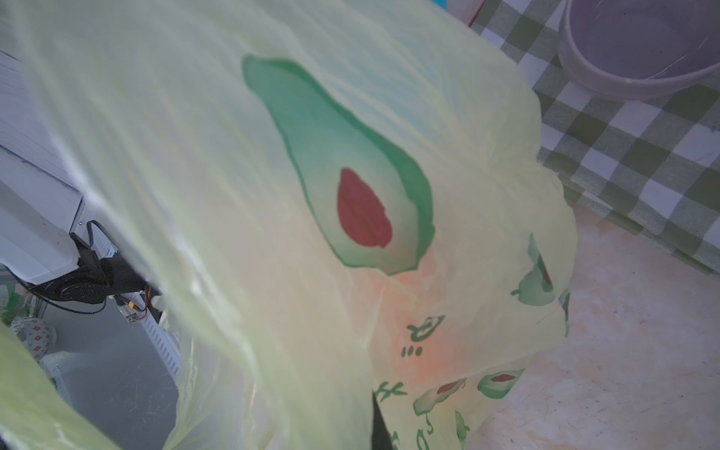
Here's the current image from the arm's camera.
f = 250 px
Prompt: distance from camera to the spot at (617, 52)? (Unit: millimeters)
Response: 204

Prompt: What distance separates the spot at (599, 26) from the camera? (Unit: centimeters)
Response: 20.3

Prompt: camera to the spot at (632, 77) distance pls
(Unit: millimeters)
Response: 199

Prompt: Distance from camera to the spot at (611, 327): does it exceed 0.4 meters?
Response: no

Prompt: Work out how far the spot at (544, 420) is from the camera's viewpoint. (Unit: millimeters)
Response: 244

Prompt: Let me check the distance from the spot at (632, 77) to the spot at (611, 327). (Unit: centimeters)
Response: 19.5

